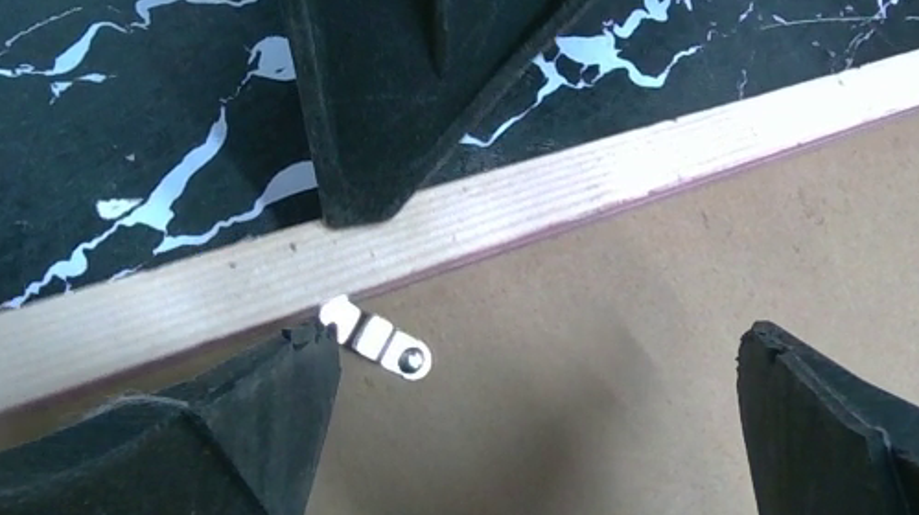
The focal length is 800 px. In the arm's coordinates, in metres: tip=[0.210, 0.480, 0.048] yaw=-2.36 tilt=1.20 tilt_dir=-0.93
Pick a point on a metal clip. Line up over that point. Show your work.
Metal clip: pixel (383, 341)
Where the gripper would land: (501, 353)
Gap right in the image ≈ -0.024 m
Gap up in the image ≈ 0.001 m
Image right, in the arm's axes = (cos(yaw), sin(yaw)) = (cos(-2.36), sin(-2.36)) = (-0.710, -0.704)
Image up, in the arm's axes = (-sin(yaw), cos(yaw)) = (0.704, -0.710)
Move = gap right × image right + gap up × image up = -0.024 × (-0.710, -0.704) + 0.001 × (0.704, -0.710) = (0.018, 0.016) m
Target = tip + move = (0.210, 0.480) + (0.018, 0.016) = (0.228, 0.496) m
Distance to move = √(0.018² + 0.016²) = 0.024 m
Lined up already (within 0.02 m)? 0.024 ≥ 0.02, so no
